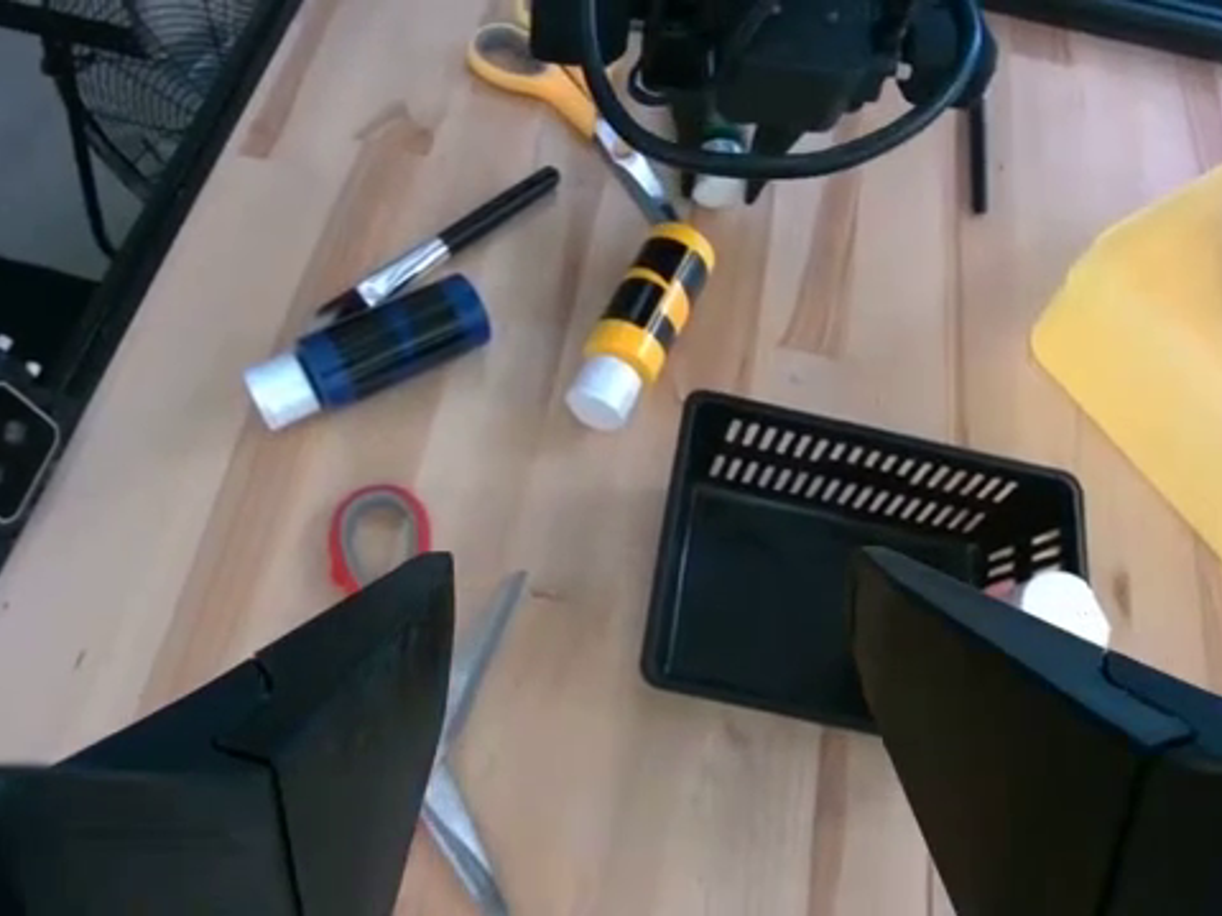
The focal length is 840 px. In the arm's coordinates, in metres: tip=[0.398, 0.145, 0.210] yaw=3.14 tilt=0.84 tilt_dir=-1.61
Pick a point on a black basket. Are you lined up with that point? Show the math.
Black basket: at (797, 486)
Going straight down, the gripper lands at: (595, 779)
Error right in the image ~ 0.083 m
Error up in the image ~ 0.113 m
Image right, in the arm's axes = (cos(yaw), sin(yaw)) = (cos(3.14), sin(3.14)) = (-1.000, 0.002)
Image up, in the arm's axes = (-sin(yaw), cos(yaw)) = (-0.002, -1.000)
Move = error right * image right + error up * image up = 0.083 * (-1.000, 0.002) + 0.113 * (-0.002, -1.000) = (-0.083, -0.113) m
Goal = tip + move = (0.398, 0.145) + (-0.083, -0.113) = (0.315, 0.032) m
Length of the move = sqrt((-0.083)**2 + (-0.113)**2) = 0.140 m
Lined up (within 0.02 m)? 0.140 >= 0.02, so no
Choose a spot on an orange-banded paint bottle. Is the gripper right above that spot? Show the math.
Orange-banded paint bottle: at (639, 327)
Going straight down, the gripper lands at: (595, 779)
Error right in the image ~ 0.016 m
Error up in the image ~ 0.172 m
Image right, in the arm's axes = (cos(yaw), sin(yaw)) = (cos(3.14), sin(3.14)) = (-1.000, 0.002)
Image up, in the arm's axes = (-sin(yaw), cos(yaw)) = (-0.002, -1.000)
Move = error right * image right + error up * image up = 0.016 * (-1.000, 0.002) + 0.172 * (-0.002, -1.000) = (-0.016, -0.172) m
Goal = tip + move = (0.398, 0.145) + (-0.016, -0.172) = (0.382, -0.027) m
Length of the move = sqrt((-0.016)**2 + (-0.172)**2) = 0.173 m
Lined up (within 0.02 m)? 0.173 >= 0.02, so no
